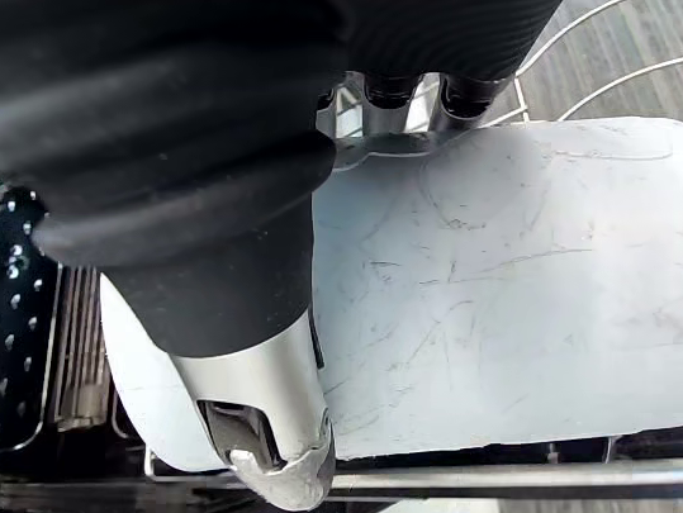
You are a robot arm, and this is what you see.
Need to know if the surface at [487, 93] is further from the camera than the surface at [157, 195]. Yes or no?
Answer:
yes
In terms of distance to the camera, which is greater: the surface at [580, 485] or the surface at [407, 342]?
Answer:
surface at [580, 485]
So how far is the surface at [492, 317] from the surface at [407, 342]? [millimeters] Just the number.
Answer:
20
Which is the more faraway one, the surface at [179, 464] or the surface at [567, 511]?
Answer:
surface at [567, 511]
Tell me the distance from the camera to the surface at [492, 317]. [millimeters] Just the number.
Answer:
85
